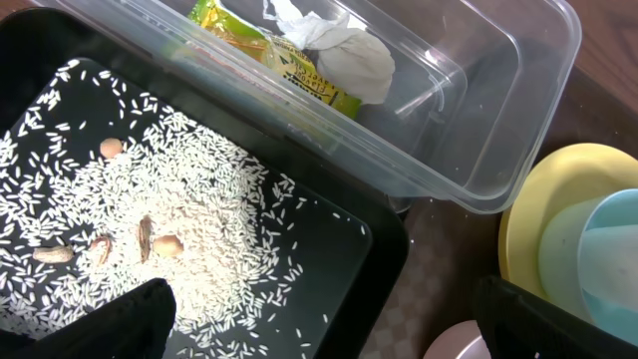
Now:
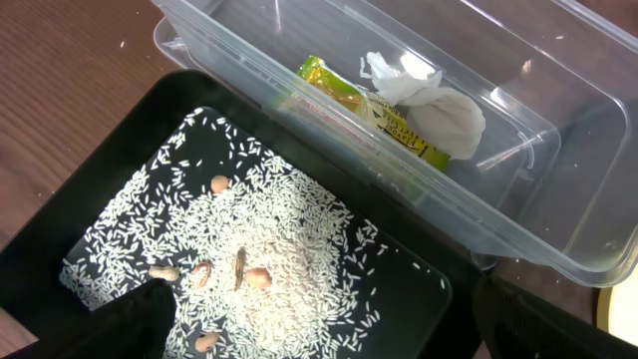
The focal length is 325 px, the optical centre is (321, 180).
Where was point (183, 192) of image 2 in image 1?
[66, 161]
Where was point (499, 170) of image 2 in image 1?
[412, 114]
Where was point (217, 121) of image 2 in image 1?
[100, 74]
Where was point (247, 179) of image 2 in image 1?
[145, 139]
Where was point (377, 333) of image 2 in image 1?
[301, 286]
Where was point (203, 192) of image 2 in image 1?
[92, 159]
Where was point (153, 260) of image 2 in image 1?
[36, 242]
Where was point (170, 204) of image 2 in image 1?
[51, 176]
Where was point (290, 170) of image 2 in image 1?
[194, 126]
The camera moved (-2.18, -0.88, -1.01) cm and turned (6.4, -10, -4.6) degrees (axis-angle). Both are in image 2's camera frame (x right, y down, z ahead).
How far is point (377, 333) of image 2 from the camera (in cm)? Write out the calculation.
In image 1: (301, 286)
Lens distortion: small
Corrected for the turn = (301, 286) rotated by (-6.4, 10, 4.6) degrees = (348, 328)
Parallax in x = 348 - 377 = -29 px
Pixels from centre = 348 - 321 = 27 px
Depth = (focal length * move right - pixels from centre * move ahead) / parallax = (325 * (-2.18) - 27 * (-1.01)) / (-29) = (-708.5 - (-27.27)) / (-29) = -681.23 / (-29) = 23.5 cm
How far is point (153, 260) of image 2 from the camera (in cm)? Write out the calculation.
In image 1: (36, 242)
Lens distortion: small
Corrected for the turn = (36, 242) rotated by (-6.4, 10, 4.6) degrees = (114, 252)
Parallax in x = 114 - 153 = -39 px
Pixels from centre = 114 - 321 = -207 px
Depth = (focal length * move right - pixels from centre * move ahead) / parallax = (325 * (-2.18) - (-207) * (-1.01)) / (-39) = (-708.5 - 209.07) / (-39) = -917.57 / (-39) = 23.5 cm
